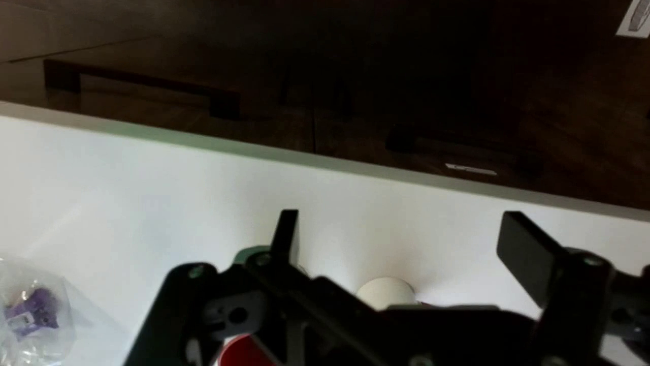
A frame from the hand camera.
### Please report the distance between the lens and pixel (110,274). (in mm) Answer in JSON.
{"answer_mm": 411}

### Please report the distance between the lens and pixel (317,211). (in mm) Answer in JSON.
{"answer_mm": 388}

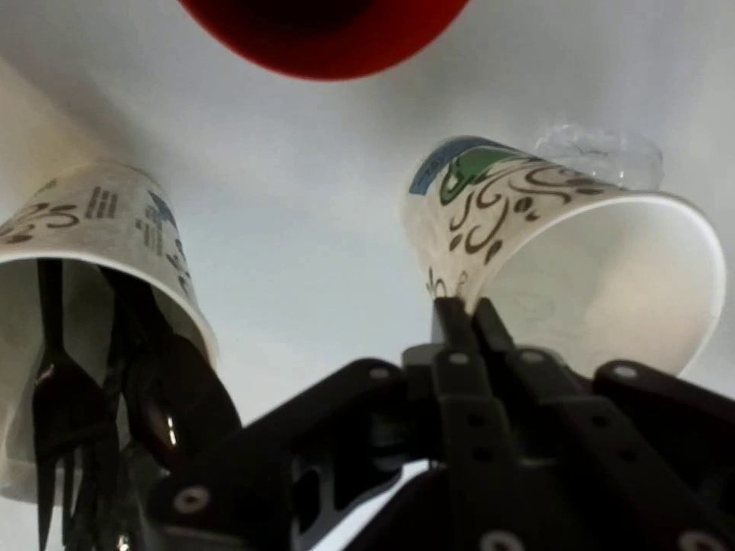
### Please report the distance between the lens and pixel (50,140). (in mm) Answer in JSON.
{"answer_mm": 236}

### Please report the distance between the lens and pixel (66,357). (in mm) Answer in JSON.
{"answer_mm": 179}

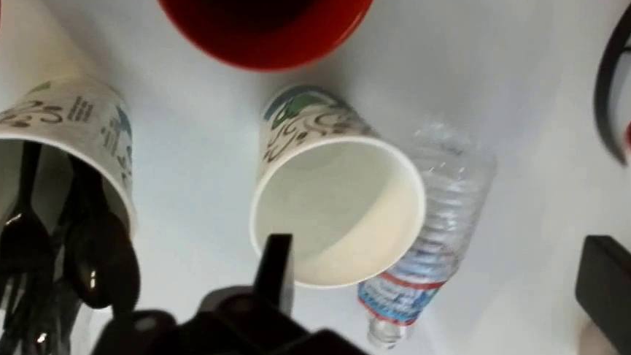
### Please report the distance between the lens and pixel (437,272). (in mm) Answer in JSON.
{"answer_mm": 372}

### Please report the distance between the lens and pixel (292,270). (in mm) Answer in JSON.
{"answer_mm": 148}

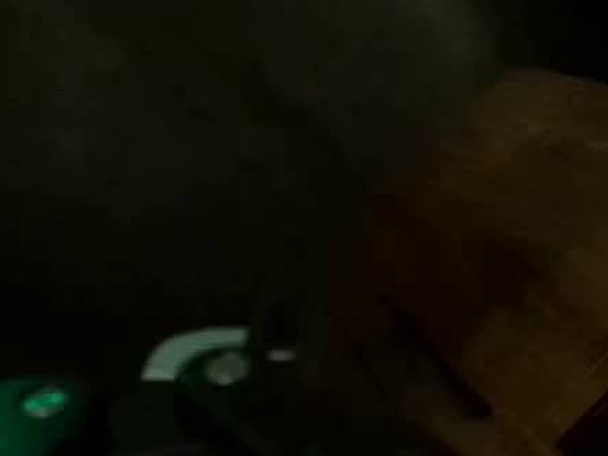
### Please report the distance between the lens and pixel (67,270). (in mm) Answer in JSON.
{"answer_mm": 1235}

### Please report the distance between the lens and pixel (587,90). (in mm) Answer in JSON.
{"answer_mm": 998}

